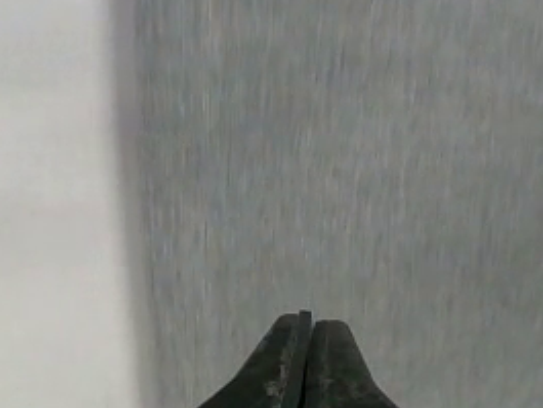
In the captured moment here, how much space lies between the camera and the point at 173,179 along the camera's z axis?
0.236 meters

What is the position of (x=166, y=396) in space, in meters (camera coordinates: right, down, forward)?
(-0.033, 0.061, 0.255)

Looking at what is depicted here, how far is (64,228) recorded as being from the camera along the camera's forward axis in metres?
0.231

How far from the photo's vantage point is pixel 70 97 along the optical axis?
0.724 feet

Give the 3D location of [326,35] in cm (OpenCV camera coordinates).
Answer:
(1.7, -4.9, 23.6)

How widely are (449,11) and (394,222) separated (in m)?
0.069

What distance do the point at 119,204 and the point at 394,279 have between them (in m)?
0.095

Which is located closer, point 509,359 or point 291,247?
point 291,247

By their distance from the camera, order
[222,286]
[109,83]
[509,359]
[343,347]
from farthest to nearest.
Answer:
[509,359] → [222,286] → [109,83] → [343,347]

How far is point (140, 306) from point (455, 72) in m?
0.122

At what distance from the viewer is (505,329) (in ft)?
0.950

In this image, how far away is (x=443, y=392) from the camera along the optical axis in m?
0.288

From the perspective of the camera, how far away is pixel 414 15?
0.242 metres

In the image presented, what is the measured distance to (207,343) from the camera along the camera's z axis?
0.254 meters

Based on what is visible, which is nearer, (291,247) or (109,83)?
(109,83)

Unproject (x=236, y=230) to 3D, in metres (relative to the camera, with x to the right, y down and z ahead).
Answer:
(-0.010, 0.008, 0.246)

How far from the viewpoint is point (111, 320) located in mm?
243

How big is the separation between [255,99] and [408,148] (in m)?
0.054

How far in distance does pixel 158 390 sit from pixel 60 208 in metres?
0.067

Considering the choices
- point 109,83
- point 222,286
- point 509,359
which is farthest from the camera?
point 509,359

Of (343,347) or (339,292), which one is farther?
(339,292)

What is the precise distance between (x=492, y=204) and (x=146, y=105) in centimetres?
12.2

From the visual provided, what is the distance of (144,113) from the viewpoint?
228mm
